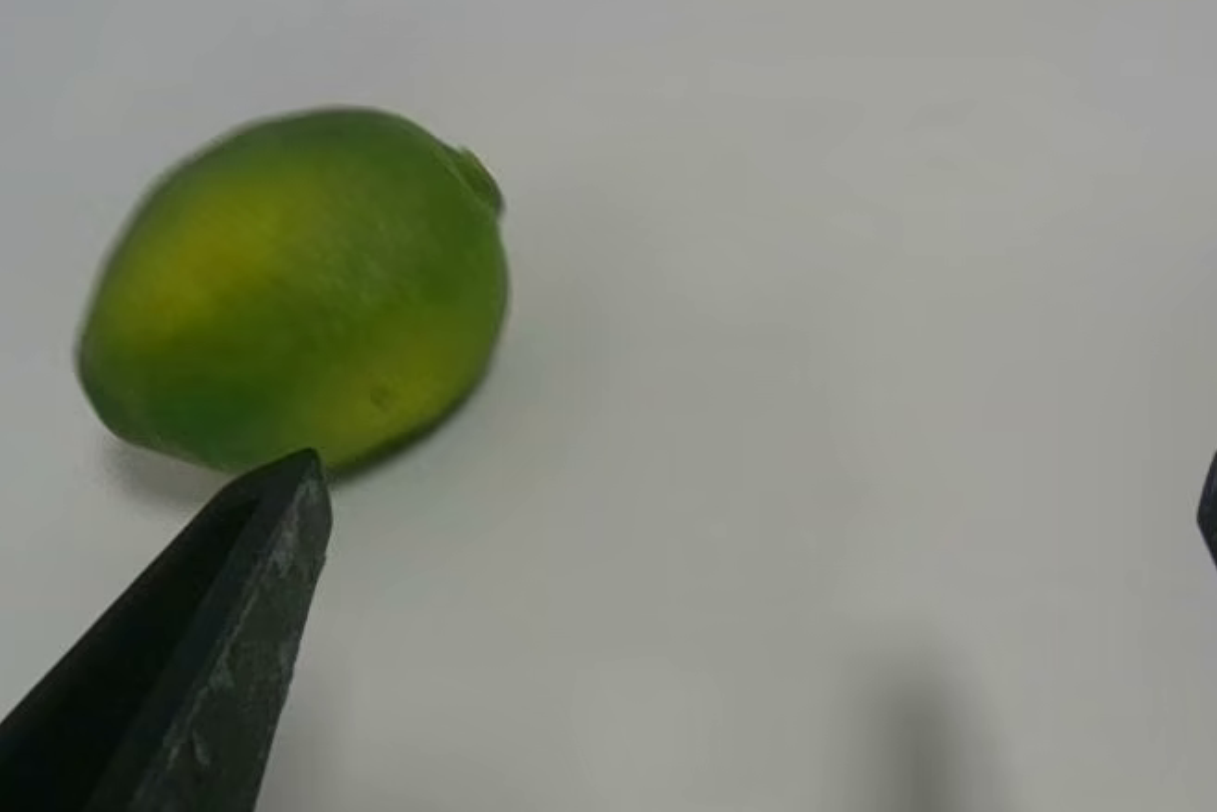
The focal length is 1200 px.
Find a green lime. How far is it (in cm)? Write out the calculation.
Location: (295, 290)
Edges: (93, 291), (508, 291)
Span in pixels = 508 - 93 = 415 px
True span ≈ 7.8 cm
Distance from the camera = focal length · true span / span in pixels = 1200 · 7.8 / 415 = 22.6 cm
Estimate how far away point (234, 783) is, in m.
0.094
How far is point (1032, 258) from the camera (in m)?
0.241
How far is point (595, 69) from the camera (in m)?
0.305
